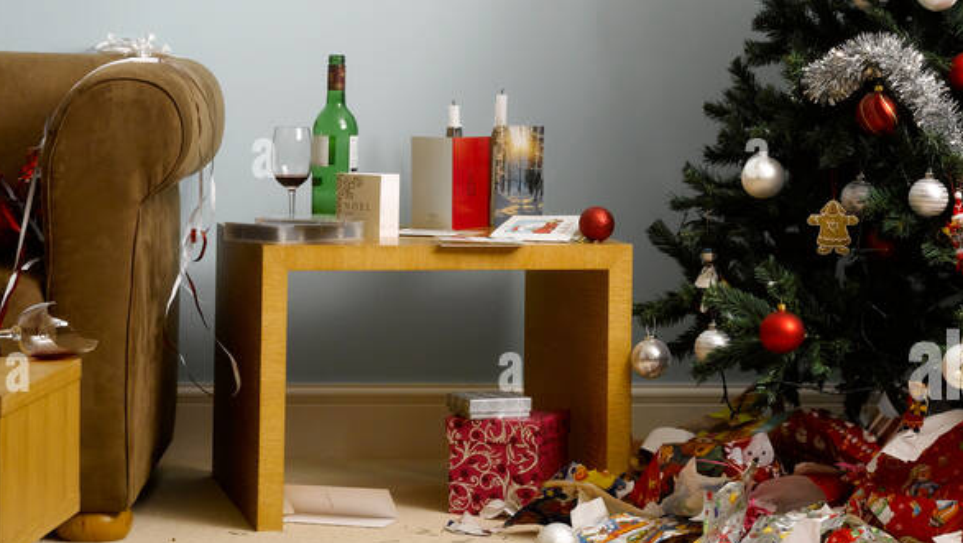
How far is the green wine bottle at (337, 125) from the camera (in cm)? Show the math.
Opposite edges: (335, 55), (332, 217)
Actual size ≈ 29.8 cm
Size in pixels = √((335 - 332)² + (217 - 55)²) = 162 px
Focal length ≈ 1810 px
Depth = focal length · actual size / size in pixels = 1810 · 29.8 / 162 = 333.0 cm
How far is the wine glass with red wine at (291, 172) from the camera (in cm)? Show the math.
Opposite edges: (293, 126), (293, 219)
Actual size ≈ 16.9 cm
Size in pixels = 219 - 126 = 93 px
Depth = focal length · actual size / size in pixels = 1810 · 16.9 / 93 = 328.9 cm
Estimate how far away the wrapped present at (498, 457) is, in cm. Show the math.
Opposite edges: (447, 461), (565, 461)
Actual size ≈ 20.3 cm
Size in pixels = 565 - 447 = 118 px
Depth = focal length · actual size / size in pixels = 1810 · 20.3 / 118 = 311.4 cm
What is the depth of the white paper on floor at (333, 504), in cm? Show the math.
Opposite edges: (283, 503), (397, 510)
Actual size ≈ 19.1 cm
Size in pixels = √((397 - 283)² + (510 - 503)²) = 114 px
Depth = focal length · actual size / size in pixels = 1810 · 19.1 / 114 = 303.3 cm
